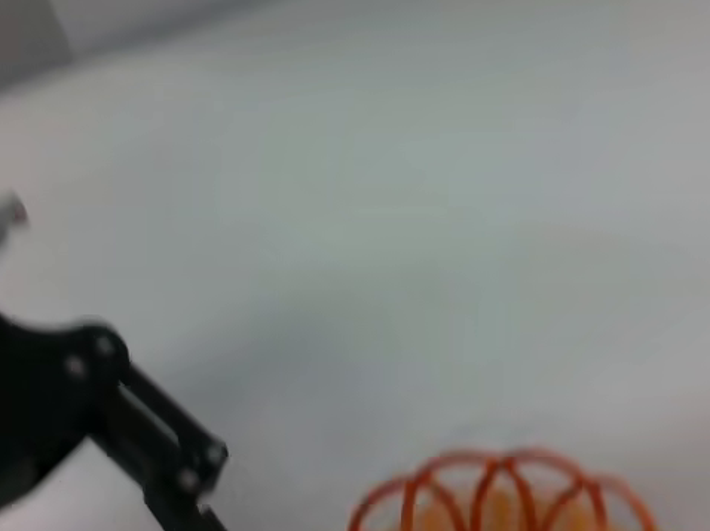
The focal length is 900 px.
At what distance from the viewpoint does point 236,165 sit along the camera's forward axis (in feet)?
1.75

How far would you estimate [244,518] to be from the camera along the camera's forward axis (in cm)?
36.7

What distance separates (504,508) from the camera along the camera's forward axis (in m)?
0.34

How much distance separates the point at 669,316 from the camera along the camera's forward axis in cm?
39.6

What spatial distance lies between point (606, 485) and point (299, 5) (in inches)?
17.31

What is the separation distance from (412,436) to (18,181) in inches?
12.88

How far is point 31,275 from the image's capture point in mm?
500

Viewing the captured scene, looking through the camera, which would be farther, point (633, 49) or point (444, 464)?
point (633, 49)

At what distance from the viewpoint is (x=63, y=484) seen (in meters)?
0.40

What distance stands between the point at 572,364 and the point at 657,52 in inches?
9.30

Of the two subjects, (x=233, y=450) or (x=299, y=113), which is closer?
(x=233, y=450)

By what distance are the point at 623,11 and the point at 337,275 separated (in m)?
0.27

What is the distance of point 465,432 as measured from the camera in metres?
0.37

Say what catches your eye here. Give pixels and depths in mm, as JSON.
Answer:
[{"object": "basket", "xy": [523, 527], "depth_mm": 331}]

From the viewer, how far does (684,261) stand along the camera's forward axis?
1.364 ft

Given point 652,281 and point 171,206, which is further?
point 171,206

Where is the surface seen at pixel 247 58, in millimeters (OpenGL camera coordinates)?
(-74, 143, -619)

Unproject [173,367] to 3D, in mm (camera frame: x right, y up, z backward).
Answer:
(-87, -49, -432)
